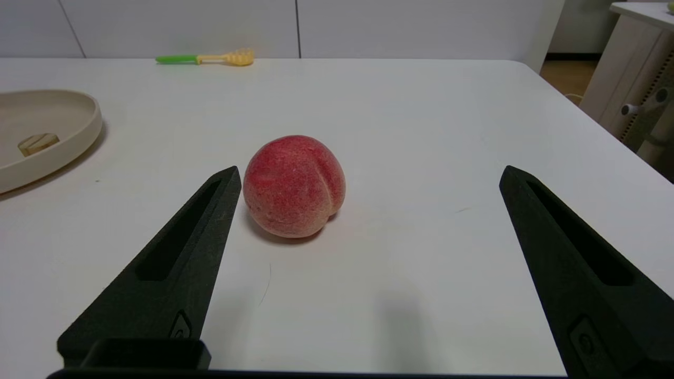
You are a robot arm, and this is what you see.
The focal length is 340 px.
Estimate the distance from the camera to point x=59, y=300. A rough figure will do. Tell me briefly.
Estimated at 22 cm.

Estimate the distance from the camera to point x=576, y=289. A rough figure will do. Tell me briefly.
Estimated at 8 cm.

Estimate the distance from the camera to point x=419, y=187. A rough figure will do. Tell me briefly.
Estimated at 32 cm.

